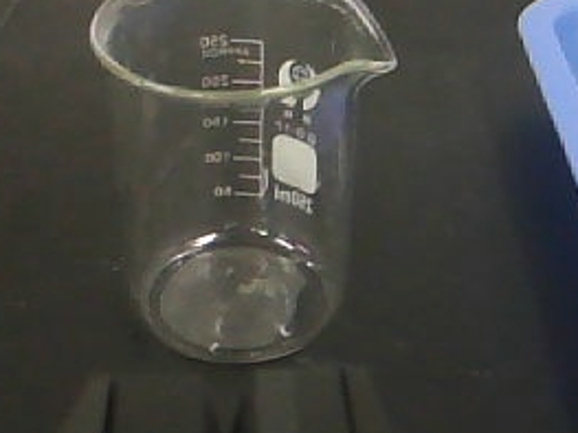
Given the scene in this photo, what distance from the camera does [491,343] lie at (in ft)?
1.086

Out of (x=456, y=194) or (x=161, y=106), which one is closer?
(x=161, y=106)

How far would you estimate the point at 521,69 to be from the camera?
0.467m

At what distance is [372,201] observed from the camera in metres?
0.389

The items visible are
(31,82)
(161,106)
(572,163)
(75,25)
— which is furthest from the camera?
(75,25)

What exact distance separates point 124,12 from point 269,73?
1.99 inches

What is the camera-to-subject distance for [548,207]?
1.267ft

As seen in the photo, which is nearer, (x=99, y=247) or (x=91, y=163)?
(x=99, y=247)

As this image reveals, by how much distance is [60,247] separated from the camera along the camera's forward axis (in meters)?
0.367

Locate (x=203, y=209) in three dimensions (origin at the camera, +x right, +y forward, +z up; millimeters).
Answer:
(-25, 305, 2)

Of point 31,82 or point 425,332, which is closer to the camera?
point 425,332

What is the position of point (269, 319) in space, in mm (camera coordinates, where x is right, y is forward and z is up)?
(-6, 334, -32)

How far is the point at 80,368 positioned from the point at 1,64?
0.649 feet

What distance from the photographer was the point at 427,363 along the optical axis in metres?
0.324

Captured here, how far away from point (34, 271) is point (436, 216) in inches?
5.53

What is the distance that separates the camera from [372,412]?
3.96 inches

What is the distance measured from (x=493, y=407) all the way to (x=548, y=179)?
0.391ft

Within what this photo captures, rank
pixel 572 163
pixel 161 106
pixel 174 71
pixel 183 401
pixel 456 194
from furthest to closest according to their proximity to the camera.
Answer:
pixel 456 194
pixel 572 163
pixel 174 71
pixel 161 106
pixel 183 401

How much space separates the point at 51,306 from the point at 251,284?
66 mm

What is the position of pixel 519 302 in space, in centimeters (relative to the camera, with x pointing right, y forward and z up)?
(7.2, 34.7, -2.7)

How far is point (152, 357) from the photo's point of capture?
0.326m

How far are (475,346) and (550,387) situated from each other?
25mm

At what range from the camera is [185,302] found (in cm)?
32.9
